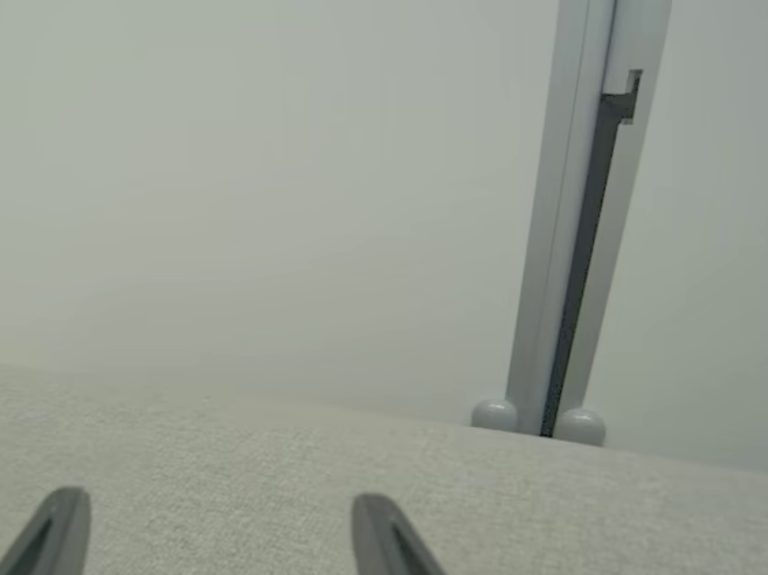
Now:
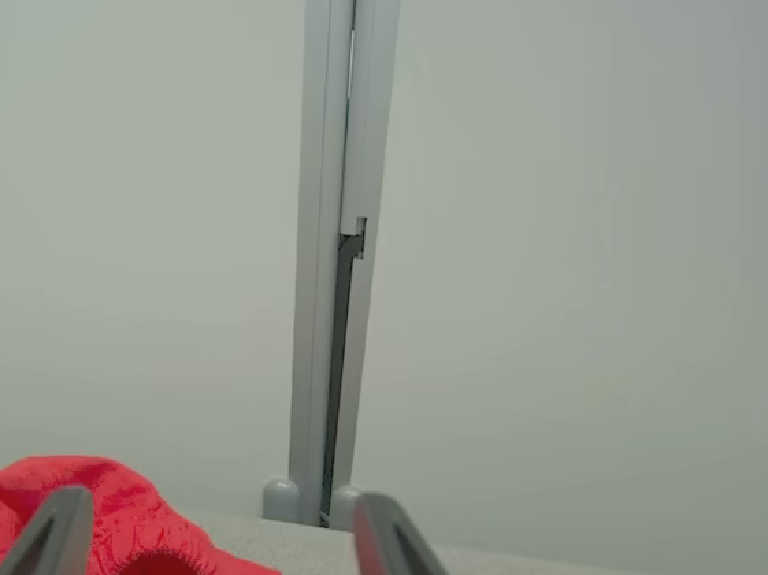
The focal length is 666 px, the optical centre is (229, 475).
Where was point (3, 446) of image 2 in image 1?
[184, 359]
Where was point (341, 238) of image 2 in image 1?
[604, 100]
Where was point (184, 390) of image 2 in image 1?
[388, 293]
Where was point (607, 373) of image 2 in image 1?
out of view
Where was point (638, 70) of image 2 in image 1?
out of view
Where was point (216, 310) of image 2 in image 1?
[436, 195]
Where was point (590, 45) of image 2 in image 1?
out of view
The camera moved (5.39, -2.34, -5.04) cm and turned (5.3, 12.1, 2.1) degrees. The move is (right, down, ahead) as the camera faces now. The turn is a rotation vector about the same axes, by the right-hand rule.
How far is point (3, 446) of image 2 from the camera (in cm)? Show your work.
In image 1: (184, 359)
Lens distortion: small
With the camera's turn undone = (184, 359) rotated by (-5.3, -12.1, -2.1) degrees = (37, 423)
Disparity in x = 37 - 3 = 34 px
Pixels from centre = 37 - 229 = -192 px
Depth = (focal length * move right - pixels from centre * move ahead) / disparity = (666 * 5.39 - (-192) * (-5.04)) / 34 = (3589.74 - 967.68) / 34 = 2622.06 / 34 = 77.1 cm
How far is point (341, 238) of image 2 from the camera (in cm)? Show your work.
In image 1: (604, 100)
Lens distortion: too large to triangulate
Depth by eye ~ 57.8 cm
